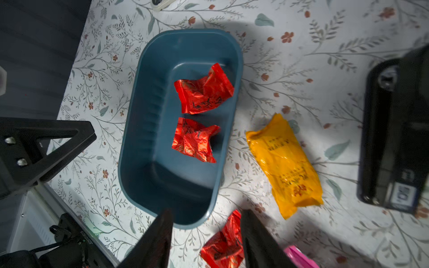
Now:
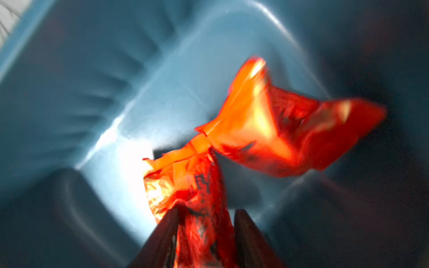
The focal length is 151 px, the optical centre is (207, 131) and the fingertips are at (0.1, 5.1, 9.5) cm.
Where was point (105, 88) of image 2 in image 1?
[151, 118]
